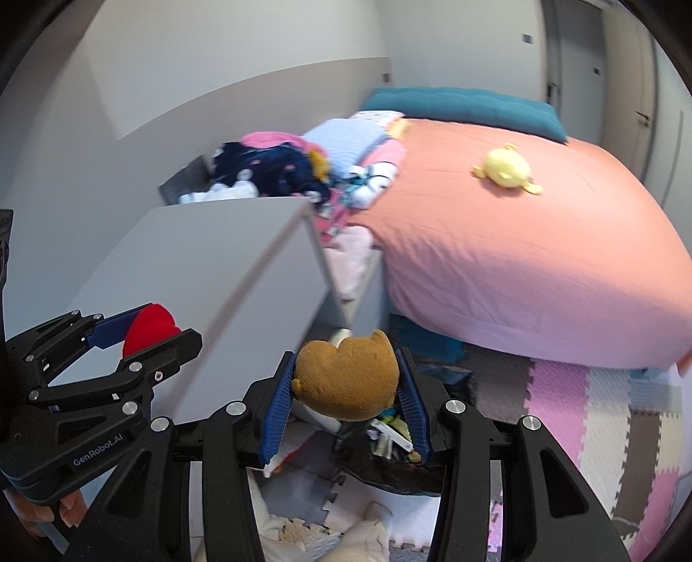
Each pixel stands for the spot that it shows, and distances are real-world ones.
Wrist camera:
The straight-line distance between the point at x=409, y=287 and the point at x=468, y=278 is 18.2 cm.
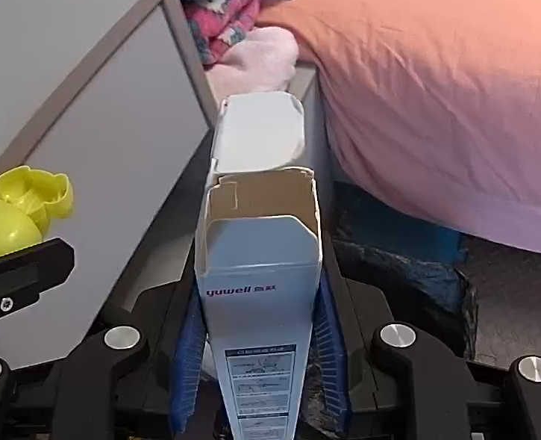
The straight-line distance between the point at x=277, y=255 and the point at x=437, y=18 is 69.0 cm.
